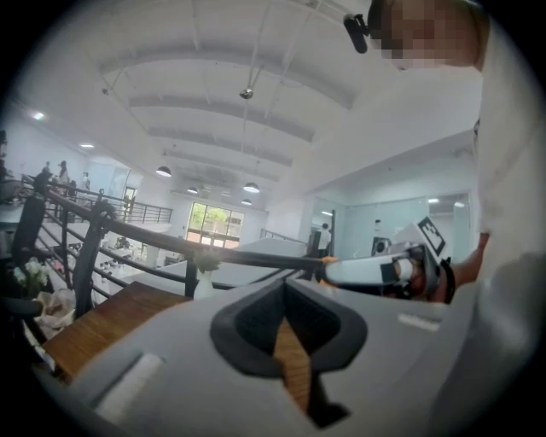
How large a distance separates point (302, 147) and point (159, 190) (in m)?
6.533

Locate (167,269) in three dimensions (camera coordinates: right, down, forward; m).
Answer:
(-1.852, 0.862, 1.662)

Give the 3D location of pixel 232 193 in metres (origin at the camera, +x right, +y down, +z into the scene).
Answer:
(-2.379, -1.237, 6.289)

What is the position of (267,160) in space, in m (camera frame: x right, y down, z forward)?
(-0.422, -2.075, 4.402)

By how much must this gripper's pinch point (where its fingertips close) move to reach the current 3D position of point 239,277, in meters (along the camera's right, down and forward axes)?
(-0.695, 0.988, 1.941)

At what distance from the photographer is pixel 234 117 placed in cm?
278.9

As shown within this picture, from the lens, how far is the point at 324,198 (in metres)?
3.968

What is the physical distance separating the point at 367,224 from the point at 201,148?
6241 millimetres

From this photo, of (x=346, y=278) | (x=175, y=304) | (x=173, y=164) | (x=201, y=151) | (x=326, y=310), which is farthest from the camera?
(x=173, y=164)

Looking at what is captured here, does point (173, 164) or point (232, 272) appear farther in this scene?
point (173, 164)

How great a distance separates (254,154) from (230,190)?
8.968ft

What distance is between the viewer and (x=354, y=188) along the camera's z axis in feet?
13.045

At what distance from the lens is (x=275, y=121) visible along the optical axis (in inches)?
113.55

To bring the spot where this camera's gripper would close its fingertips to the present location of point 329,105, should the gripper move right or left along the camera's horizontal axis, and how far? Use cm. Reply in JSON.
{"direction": "right", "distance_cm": 104.6}

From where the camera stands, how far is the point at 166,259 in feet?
16.789

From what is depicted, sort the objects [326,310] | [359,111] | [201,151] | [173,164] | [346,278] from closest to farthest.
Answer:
[326,310] < [346,278] < [359,111] < [201,151] < [173,164]

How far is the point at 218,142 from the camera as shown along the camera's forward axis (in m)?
3.822

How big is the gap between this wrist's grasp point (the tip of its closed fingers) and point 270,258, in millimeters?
702

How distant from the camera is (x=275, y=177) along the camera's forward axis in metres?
5.779

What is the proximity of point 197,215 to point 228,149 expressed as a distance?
12.395 ft

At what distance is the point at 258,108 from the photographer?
8.336 ft

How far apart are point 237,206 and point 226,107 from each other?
4.469m

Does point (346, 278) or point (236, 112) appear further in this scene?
point (236, 112)

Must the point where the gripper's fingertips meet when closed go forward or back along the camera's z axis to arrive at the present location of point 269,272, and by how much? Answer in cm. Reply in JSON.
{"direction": "forward", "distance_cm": 218.9}

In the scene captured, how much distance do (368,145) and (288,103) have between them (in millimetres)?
1993

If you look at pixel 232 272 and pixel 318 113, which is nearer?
pixel 232 272

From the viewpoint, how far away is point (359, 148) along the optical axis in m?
1.621
